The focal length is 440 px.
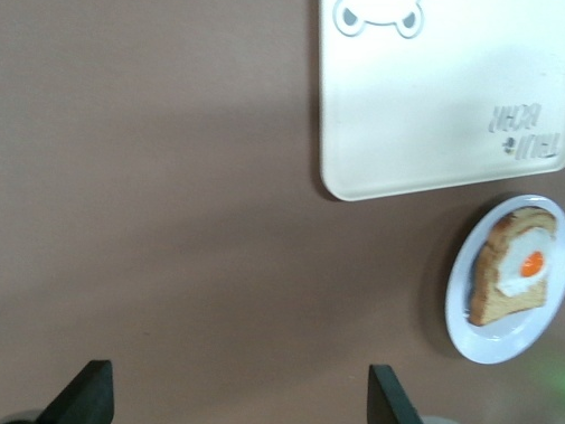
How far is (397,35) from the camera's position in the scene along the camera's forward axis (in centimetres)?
42.9

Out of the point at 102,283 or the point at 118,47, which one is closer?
the point at 118,47

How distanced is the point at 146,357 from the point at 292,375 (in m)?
0.161

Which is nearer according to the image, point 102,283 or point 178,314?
point 102,283

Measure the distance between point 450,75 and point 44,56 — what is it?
38.7 centimetres

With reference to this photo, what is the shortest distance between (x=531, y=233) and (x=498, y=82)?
0.583ft

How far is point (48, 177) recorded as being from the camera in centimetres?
32.2

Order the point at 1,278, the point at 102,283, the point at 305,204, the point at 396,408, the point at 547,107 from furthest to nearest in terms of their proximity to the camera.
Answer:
the point at 547,107
the point at 305,204
the point at 102,283
the point at 1,278
the point at 396,408

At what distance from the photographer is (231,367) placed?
1.398 ft

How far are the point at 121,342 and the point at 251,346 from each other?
4.97 inches

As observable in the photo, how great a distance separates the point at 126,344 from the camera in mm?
375

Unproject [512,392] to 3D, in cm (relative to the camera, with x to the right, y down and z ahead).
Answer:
(34.5, 27.0, 64.9)

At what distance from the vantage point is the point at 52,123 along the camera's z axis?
12.47 inches

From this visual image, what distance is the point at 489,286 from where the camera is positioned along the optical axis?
51.6 centimetres

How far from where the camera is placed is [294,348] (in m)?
0.456

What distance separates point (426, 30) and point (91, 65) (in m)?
0.322

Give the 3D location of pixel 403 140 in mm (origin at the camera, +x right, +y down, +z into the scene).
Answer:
(126, -74, 459)

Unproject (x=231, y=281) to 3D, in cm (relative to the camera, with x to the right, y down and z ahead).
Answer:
(-4.9, 6.6, 40.7)

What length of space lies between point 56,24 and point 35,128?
0.076 meters

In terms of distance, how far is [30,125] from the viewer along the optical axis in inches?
12.23

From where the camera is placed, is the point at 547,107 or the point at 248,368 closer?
the point at 248,368

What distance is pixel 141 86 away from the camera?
339 millimetres

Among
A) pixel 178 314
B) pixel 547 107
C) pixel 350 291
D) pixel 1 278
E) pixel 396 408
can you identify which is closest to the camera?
pixel 396 408
